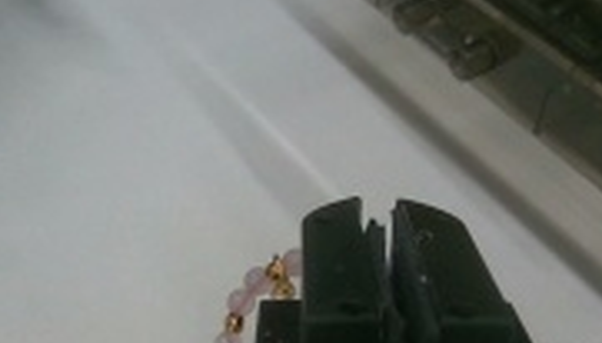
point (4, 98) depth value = 0.31 meters.
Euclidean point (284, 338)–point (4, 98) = 0.26 meters.
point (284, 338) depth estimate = 0.09 meters.
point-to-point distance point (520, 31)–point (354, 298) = 0.13 meters.
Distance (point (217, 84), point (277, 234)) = 0.09 meters.
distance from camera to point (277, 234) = 0.27 meters.
